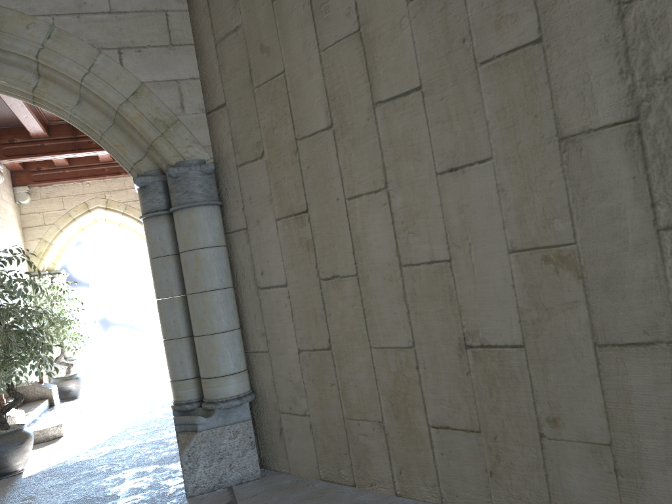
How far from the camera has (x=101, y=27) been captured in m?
3.04

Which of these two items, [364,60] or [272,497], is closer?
[364,60]

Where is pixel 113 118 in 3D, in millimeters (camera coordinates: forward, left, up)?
(3152, 1208, 871)

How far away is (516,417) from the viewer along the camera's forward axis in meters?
2.15

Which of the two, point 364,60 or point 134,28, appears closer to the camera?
point 364,60

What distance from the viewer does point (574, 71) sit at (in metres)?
1.85

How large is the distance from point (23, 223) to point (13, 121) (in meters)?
2.04

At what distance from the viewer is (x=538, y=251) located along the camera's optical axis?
2.01 metres

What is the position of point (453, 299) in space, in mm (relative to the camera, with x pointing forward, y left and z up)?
(2281, -460, -80)

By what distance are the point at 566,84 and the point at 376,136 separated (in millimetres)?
813

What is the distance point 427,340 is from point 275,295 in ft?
3.20

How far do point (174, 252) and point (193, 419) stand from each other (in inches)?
35.9

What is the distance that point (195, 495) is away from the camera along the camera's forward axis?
3.06 metres

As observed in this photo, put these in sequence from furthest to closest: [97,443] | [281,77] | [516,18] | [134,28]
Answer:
[97,443] > [134,28] > [281,77] > [516,18]

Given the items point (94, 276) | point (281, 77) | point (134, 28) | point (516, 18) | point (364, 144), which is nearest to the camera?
point (516, 18)

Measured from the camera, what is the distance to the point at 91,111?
316cm

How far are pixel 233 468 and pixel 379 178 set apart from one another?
1752 mm

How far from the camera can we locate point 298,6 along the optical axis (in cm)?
267

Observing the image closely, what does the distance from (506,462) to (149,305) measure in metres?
9.08

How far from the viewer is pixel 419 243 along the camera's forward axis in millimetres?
2363

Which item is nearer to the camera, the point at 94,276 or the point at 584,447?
the point at 584,447

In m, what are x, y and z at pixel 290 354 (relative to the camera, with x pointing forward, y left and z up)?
(3.03, 0.24, -0.39)

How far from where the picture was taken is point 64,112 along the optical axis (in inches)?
124
